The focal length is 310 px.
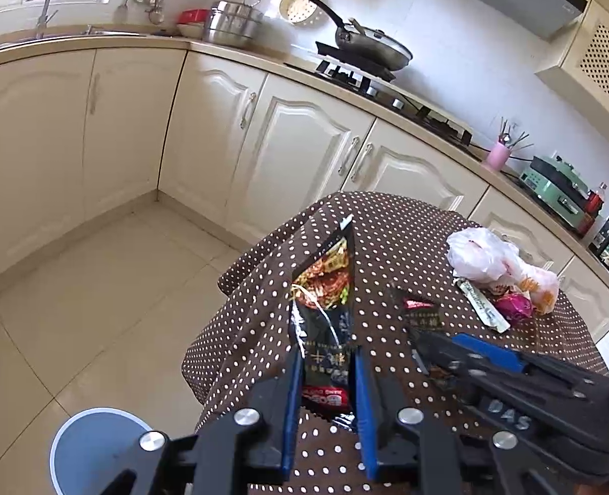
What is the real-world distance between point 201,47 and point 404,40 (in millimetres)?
898

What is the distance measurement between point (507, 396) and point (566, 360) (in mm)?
326

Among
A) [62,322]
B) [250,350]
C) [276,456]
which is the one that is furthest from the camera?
[62,322]

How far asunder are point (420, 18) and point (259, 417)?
5.337ft

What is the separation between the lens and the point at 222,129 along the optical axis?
43.76 inches

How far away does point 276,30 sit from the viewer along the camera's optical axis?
1352 mm

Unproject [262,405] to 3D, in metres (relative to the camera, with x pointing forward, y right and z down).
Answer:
(0.083, -0.013, 0.046)

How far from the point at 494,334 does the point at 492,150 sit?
118.6 cm

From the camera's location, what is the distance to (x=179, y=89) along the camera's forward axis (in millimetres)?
1103

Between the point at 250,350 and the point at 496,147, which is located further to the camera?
the point at 496,147

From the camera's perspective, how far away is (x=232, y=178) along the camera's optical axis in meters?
1.19

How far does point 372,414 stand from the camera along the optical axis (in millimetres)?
77

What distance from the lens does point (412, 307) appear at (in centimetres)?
23.8

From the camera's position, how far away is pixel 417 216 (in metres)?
0.42

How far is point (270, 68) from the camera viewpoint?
0.93m

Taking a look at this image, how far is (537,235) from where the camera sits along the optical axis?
808mm

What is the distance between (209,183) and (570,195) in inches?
55.07

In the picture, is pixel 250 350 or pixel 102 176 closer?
pixel 250 350

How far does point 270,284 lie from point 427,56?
1.44 m

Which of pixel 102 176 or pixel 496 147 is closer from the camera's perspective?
pixel 102 176

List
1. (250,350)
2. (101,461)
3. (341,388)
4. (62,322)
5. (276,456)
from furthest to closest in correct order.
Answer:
(62,322) > (101,461) > (250,350) > (341,388) > (276,456)

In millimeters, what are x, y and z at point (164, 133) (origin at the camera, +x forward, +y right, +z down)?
(1208, -617, -510)

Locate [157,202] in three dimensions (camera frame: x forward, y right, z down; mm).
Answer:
(1417, -727, -235)
